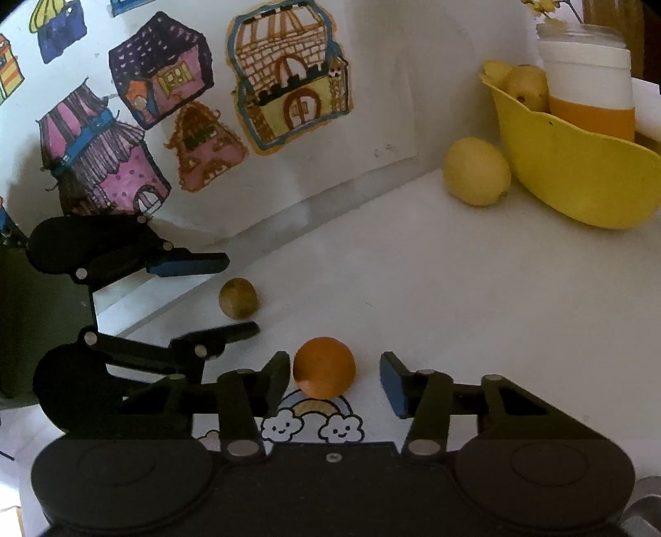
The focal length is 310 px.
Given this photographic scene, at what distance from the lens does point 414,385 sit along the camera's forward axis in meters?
0.10

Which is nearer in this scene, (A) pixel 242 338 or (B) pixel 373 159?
(A) pixel 242 338

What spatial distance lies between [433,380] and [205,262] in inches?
6.65

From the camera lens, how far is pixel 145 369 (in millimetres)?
133

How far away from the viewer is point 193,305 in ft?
0.75

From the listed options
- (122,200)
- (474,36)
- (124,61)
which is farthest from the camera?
(474,36)

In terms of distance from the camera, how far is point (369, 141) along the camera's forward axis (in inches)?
8.86

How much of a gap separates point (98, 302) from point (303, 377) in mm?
176

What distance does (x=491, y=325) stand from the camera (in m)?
0.17

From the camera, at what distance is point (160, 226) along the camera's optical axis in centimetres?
18.8

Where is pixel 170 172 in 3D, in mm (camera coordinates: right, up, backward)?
(-106, 73, -170)

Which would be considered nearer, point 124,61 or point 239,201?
point 124,61

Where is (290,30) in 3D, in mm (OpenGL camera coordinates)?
(-28, 163, -146)

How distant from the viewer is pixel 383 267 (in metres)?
0.21

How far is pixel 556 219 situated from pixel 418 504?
10.03 inches

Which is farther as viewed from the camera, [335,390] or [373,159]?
[373,159]

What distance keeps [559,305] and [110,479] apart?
0.23 meters

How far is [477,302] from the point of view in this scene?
0.18 m

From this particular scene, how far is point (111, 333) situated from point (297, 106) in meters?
0.24

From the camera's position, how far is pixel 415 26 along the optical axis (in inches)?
6.82

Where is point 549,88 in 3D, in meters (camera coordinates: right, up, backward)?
(0.169, 0.154, -0.160)

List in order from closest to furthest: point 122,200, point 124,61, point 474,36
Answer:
point 124,61 → point 122,200 → point 474,36

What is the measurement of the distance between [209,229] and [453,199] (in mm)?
198
